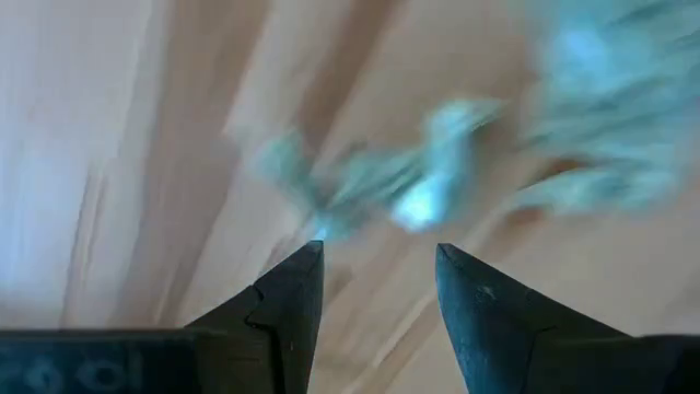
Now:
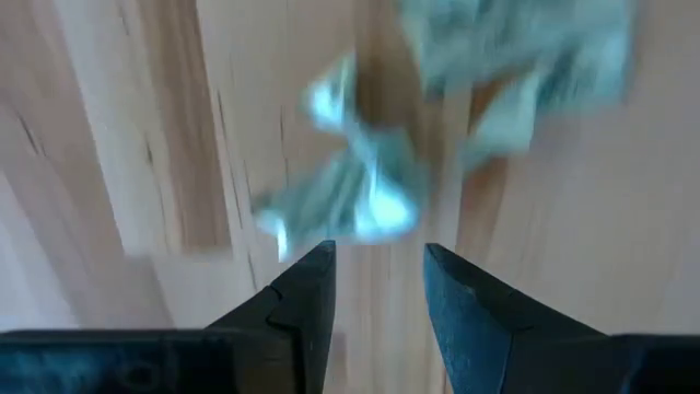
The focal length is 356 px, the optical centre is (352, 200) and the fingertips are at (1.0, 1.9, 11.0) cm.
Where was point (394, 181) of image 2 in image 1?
[447, 192]
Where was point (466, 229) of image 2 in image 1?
[484, 248]
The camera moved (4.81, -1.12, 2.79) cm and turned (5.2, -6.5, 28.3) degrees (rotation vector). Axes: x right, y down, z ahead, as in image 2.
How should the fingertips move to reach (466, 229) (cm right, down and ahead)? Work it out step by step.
In image 1: (484, 248)
Lens distortion: small
Corrected for the turn = (484, 248) rotated by (-5.2, 6.5, -28.3) degrees = (548, 200)
Shift in x = 548 - 466 = 82 px
Pixels from centre = 548 - 352 = 196 px
Depth = (focal length * move right - pixels from centre * move ahead) / shift = (356 * 4.81 - 196 * 2.79) / 82 = (1712.36 - 546.84) / 82 = 1165.52 / 82 = 14.2 cm
Right of the camera = (x - centre x) * depth / focal length = (466 - 352) * 14.2 / 356 = 4.5 cm
Down from the camera = (y - centre y) * depth / focal length = (229 - 200) * 14.2 / 356 = 1.2 cm
From the fingertips = (right, down, depth) - fingertips = (4.5, 1.2, 14.2) - (1.0, 1.9, 11.0) = (3.5, -0.7, 3.2) cm
Between the fingers? no
